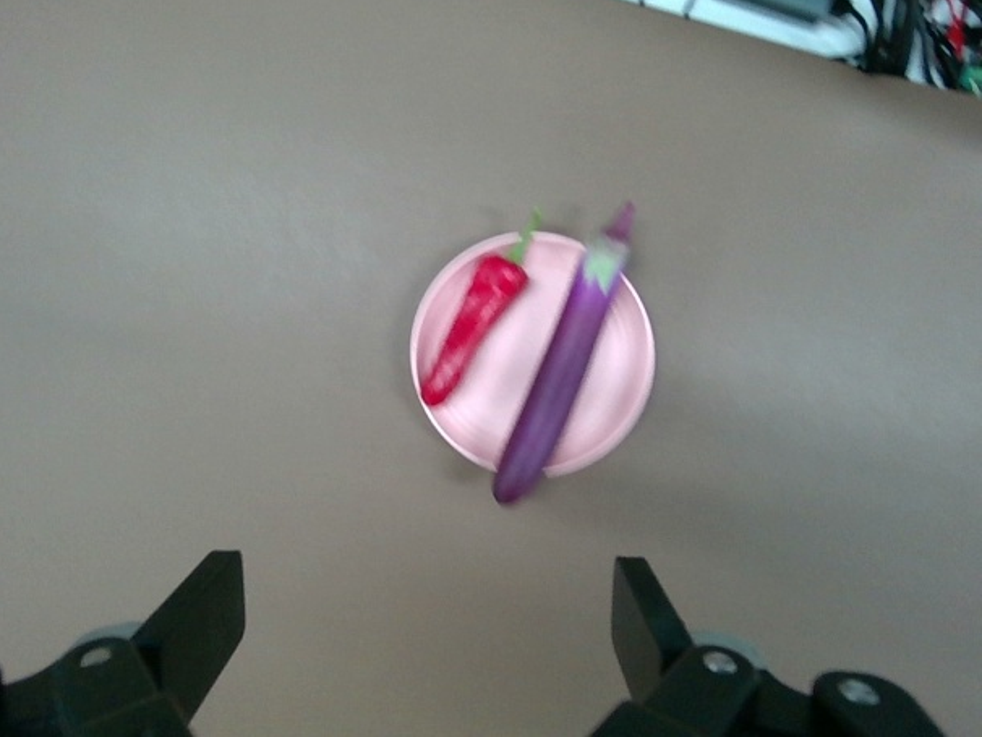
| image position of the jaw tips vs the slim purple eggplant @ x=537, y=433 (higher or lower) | lower |
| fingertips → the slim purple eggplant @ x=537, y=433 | 334 mm |
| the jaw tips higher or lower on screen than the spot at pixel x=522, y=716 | higher |
